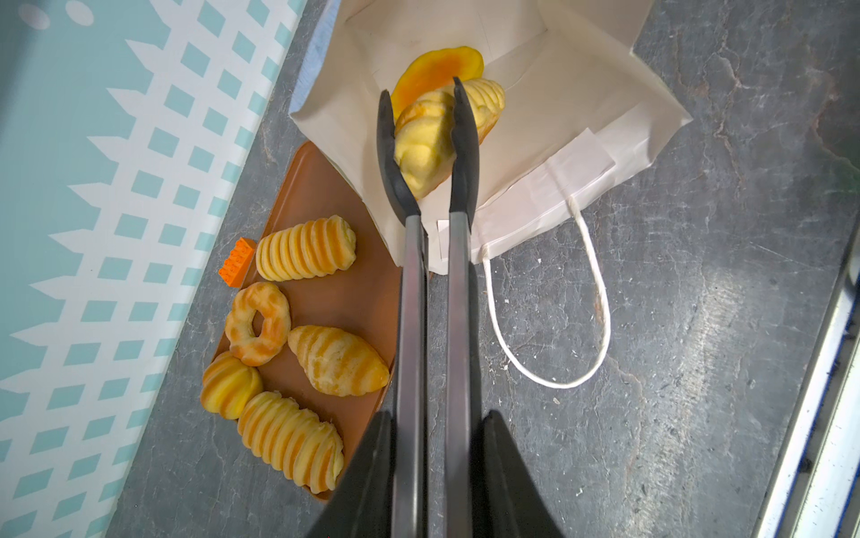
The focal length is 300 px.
Query: How far is the doughnut from me, looking through this camera?
A. 20.7 centimeters
B. 88.9 centimeters
C. 42.9 centimeters
Result: C.
Query: Which is nearest the camera out of the bun and the croissant?
A. the croissant
B. the bun
Result: A.
Query: Teleop here, how wide is the bun so I can set the jaws?
A. 3.6 centimeters
B. 6.9 centimeters
Result: B.
Query: Depth of the small orange brick from the viewer?
A. 201.7 centimeters
B. 43.9 centimeters
C. 94.1 centimeters
Result: B.
Query: Work out how far the orange-brown tray is from the camera's viewpoint.
A. 20.8 centimeters
B. 38.6 centimeters
Result: B.
Query: I want to know how far the doughnut at (x=258, y=324) is from the orange-brown tray at (x=354, y=298).
A. 8.6 centimeters
B. 4.6 centimeters
C. 2.4 centimeters
D. 16.1 centimeters
Result: D.
